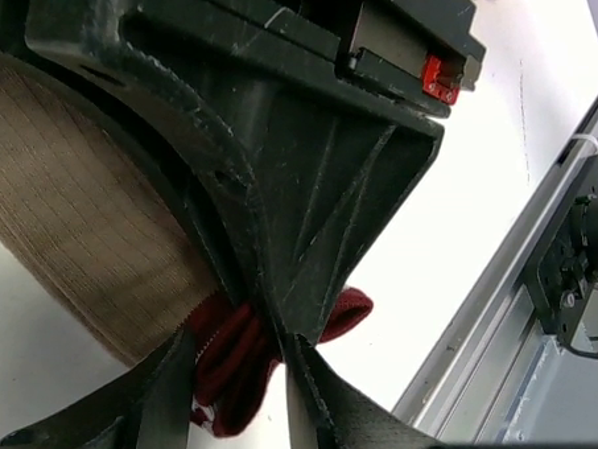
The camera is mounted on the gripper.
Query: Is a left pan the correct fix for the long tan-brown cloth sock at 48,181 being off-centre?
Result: Yes
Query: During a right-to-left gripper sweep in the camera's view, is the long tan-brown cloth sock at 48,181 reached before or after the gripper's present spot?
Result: After
